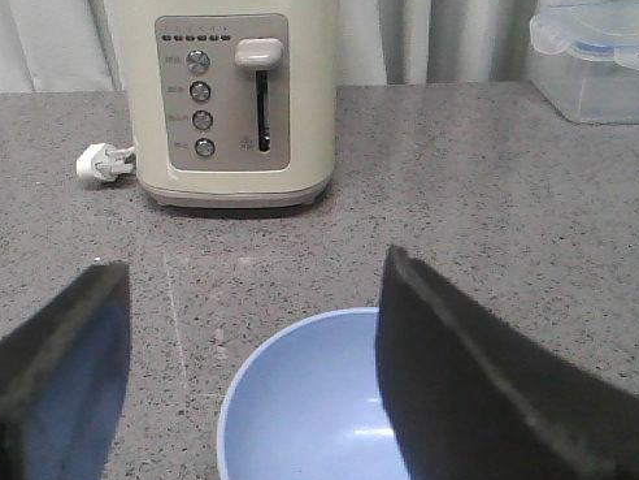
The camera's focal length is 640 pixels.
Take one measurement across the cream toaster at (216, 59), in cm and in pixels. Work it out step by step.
Real span ≈ 14.3 cm
Opposite edges: (118, 59), (335, 59)
Apparent span = 335 - 118 = 217 px
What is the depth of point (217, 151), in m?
0.43
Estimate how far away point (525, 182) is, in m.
0.50
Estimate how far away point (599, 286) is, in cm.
39.0
